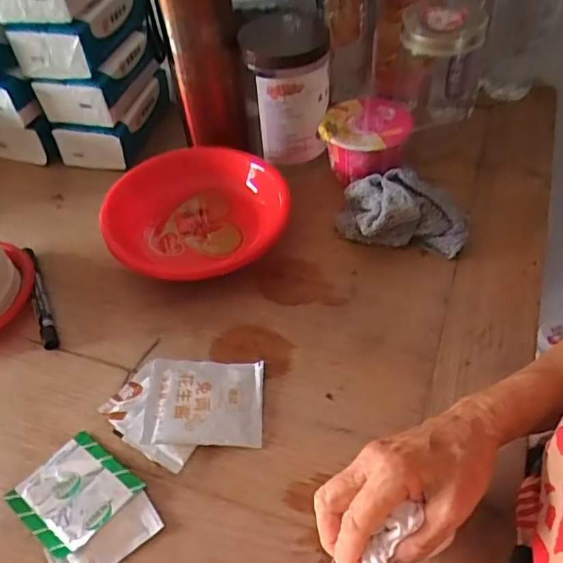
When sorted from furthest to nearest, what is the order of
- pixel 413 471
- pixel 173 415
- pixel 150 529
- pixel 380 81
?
pixel 380 81, pixel 173 415, pixel 150 529, pixel 413 471

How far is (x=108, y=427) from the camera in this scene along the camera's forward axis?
449mm

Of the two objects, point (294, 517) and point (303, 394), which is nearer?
point (294, 517)

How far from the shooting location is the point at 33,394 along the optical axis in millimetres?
481

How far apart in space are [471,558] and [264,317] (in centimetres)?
25.7

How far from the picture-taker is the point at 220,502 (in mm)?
417

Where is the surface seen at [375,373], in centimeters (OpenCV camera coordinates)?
(8.2, 8.0, 48.0)

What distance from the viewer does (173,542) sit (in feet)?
1.300

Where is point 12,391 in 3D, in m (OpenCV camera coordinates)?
(-0.237, 0.097, 0.483)

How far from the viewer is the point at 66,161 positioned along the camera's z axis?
2.224 feet

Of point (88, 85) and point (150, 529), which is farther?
point (88, 85)

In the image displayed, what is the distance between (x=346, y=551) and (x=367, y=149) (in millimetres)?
397

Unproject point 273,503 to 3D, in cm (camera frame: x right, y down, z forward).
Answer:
(-0.6, 16.8, 41.6)

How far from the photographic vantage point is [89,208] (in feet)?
2.101

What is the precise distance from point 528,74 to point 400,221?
0.355m

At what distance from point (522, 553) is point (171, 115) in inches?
24.29

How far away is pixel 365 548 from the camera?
332 millimetres

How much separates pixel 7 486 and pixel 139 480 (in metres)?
0.105

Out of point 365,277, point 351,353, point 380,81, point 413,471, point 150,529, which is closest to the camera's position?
point 413,471

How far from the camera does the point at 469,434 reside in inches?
13.39

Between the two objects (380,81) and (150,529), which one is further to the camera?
(380,81)

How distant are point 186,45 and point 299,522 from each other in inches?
17.93

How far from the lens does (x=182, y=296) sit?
539mm
